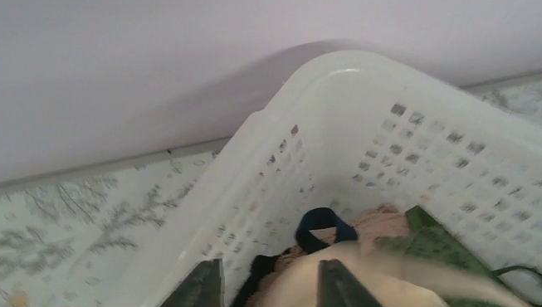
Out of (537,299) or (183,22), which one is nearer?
(183,22)

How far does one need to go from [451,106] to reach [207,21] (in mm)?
124

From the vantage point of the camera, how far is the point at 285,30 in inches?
7.40

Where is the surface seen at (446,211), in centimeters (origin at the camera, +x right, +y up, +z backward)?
(10.7, -3.5, -22.0)

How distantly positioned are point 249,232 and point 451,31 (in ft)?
0.566

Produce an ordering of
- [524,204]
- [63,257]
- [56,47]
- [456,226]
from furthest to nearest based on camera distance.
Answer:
[63,257] → [456,226] → [524,204] → [56,47]

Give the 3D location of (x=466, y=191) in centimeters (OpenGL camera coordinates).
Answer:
(10.9, -2.1, -20.2)

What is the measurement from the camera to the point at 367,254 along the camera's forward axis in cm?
17.3

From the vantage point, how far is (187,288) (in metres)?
0.074

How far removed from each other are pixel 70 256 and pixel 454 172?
0.256m

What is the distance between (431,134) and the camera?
19.0 centimetres

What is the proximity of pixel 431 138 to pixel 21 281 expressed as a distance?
0.925 ft

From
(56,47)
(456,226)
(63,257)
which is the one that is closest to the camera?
(56,47)

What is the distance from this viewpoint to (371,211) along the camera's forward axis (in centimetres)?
24.5

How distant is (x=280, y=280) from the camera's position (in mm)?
178

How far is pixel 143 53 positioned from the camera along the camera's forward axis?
0.180 m

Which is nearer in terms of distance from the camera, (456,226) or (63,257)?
(456,226)

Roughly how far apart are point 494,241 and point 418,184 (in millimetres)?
54

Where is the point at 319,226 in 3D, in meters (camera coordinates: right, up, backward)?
(0.027, -0.040, -0.201)

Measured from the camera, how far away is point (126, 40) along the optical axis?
16.9 centimetres

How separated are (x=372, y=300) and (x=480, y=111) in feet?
0.457

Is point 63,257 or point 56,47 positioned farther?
point 63,257

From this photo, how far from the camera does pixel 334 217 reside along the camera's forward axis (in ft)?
0.626
